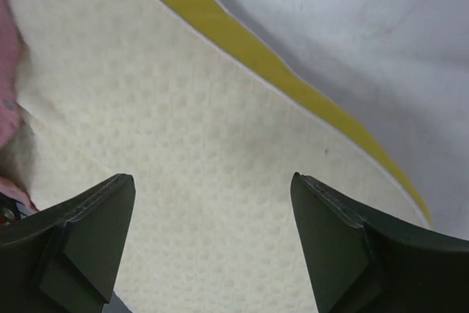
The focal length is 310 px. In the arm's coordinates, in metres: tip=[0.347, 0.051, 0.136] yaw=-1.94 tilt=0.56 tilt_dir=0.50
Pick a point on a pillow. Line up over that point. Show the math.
Pillow: at (199, 123)
Where the gripper would land: (254, 116)
Gap right in the image ≈ -0.040 m
Gap up in the image ≈ -0.012 m
Image right, in the arm's axes = (cos(yaw), sin(yaw)) = (cos(-1.94), sin(-1.94)) = (-0.361, -0.933)
Image up, in the arm's axes = (-sin(yaw), cos(yaw)) = (0.933, -0.361)
Move = gap right × image right + gap up × image up = -0.040 × (-0.361, -0.933) + (-0.012) × (0.933, -0.361) = (0.003, 0.042) m
Target = tip + move = (0.347, 0.051) + (0.003, 0.042) = (0.350, 0.093) m
Length of the move = √(0.003² + 0.042²) = 0.042 m
Lined up before the move (within 0.02 m)? 0.042 ≥ 0.02, so no
